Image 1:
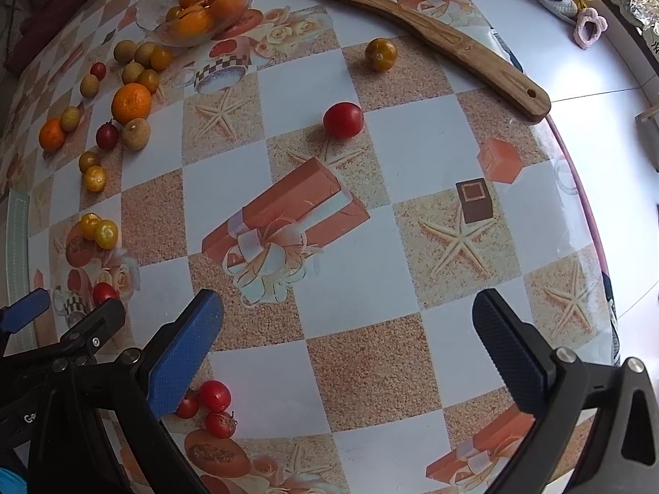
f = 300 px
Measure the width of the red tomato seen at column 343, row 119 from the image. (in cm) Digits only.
2.5
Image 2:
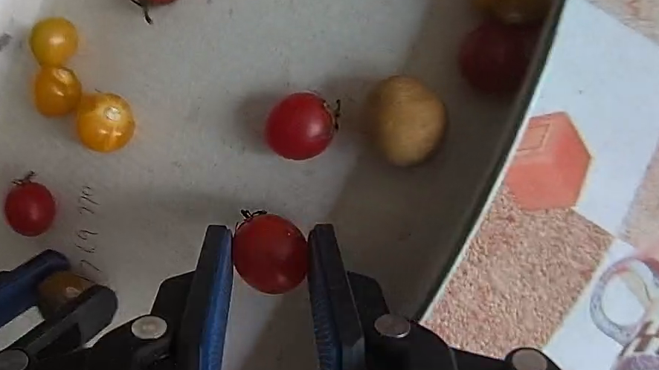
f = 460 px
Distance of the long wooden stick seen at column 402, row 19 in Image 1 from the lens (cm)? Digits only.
19.5
